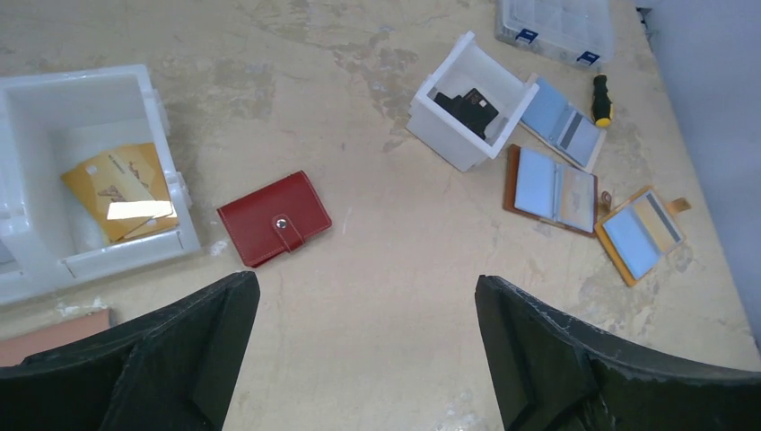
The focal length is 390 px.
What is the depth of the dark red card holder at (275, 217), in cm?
41.8
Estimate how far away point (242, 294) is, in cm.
13.1
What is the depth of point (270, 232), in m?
0.416
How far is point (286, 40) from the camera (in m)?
0.514
